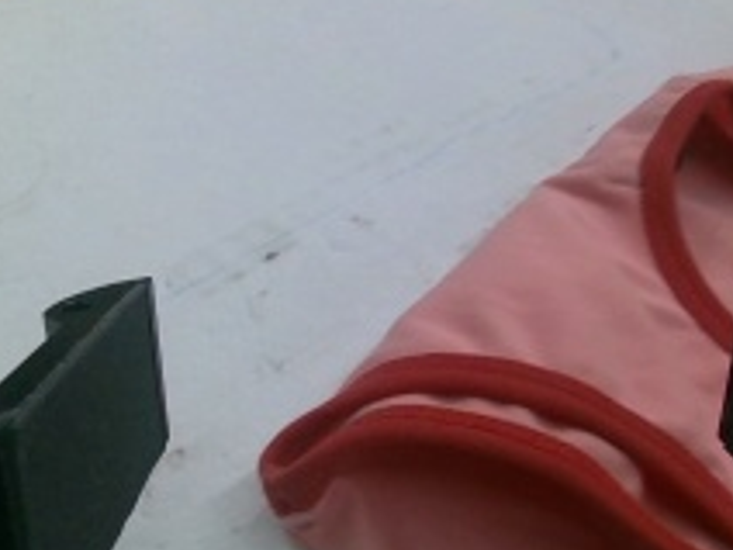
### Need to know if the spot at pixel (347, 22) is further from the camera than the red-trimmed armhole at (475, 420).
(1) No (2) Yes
(2) Yes

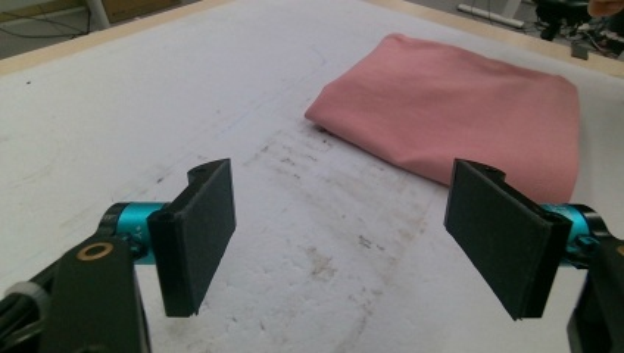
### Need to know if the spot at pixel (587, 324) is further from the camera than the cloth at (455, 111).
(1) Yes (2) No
(2) No

